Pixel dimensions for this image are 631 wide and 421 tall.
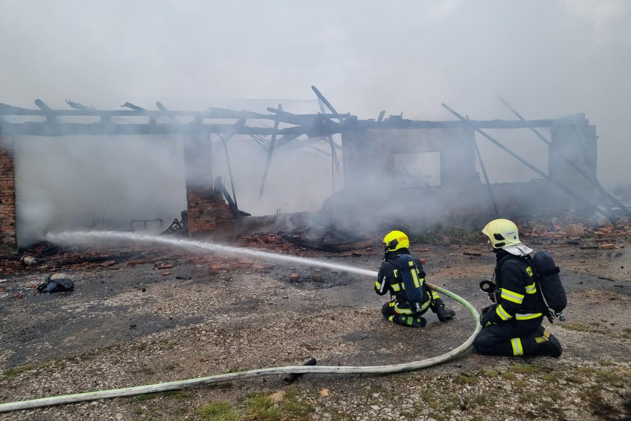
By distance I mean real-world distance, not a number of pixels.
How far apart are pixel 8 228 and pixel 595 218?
60.2 ft

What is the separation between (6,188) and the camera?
9891 millimetres

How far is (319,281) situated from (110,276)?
173 inches

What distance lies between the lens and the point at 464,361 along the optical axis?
3242 mm

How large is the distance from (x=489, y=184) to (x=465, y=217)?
1.42 meters

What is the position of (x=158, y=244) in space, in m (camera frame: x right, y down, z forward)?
(-4.88, 1.04, 11.28)

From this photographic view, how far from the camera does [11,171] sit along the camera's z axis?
32.5ft

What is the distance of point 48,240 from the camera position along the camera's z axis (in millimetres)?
11109

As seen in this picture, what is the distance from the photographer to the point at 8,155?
9.93 m

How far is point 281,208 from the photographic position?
52.1 feet

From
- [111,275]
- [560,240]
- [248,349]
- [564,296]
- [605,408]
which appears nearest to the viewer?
[605,408]

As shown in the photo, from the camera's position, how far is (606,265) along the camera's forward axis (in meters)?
7.14

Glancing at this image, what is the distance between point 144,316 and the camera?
16.1ft

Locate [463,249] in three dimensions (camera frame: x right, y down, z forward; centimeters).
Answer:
(384, 102, 939)

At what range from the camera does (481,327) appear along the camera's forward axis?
141 inches

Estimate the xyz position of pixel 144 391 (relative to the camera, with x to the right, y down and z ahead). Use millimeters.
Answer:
(-1322, 1394, 2797)

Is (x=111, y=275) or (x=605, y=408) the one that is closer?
(x=605, y=408)

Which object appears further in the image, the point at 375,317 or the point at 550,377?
the point at 375,317

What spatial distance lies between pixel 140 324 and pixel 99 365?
1.13 m

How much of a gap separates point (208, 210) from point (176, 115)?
2.98 meters

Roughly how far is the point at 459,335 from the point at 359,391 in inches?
63.2

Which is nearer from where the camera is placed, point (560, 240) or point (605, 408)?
point (605, 408)

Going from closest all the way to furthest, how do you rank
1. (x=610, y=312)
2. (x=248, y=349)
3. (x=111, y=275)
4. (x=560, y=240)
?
(x=248, y=349)
(x=610, y=312)
(x=111, y=275)
(x=560, y=240)
